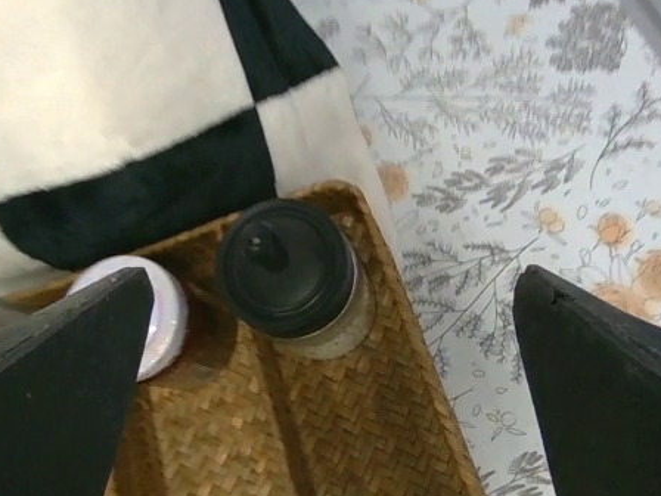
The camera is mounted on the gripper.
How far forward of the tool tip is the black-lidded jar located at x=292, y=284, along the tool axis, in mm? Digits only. 73
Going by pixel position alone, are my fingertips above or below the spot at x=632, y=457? above
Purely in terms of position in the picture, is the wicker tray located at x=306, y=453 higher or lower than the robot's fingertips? lower
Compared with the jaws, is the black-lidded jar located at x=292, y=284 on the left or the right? left
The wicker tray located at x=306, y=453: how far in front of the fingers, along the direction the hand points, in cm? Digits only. 4.0
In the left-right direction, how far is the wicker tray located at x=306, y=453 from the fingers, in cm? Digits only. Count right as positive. -1.4
